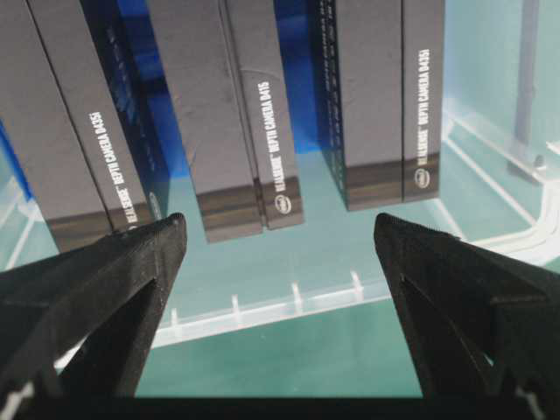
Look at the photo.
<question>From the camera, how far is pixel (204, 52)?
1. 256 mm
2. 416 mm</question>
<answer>1</answer>
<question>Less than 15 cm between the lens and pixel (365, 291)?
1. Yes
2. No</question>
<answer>2</answer>
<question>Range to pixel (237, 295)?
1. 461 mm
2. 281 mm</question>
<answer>2</answer>
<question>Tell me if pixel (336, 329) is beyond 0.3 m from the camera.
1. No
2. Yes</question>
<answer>2</answer>
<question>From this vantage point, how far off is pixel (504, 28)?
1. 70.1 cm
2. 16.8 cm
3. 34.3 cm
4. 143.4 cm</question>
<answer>3</answer>
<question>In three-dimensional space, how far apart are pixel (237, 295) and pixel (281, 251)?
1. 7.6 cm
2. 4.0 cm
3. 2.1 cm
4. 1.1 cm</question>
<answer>2</answer>
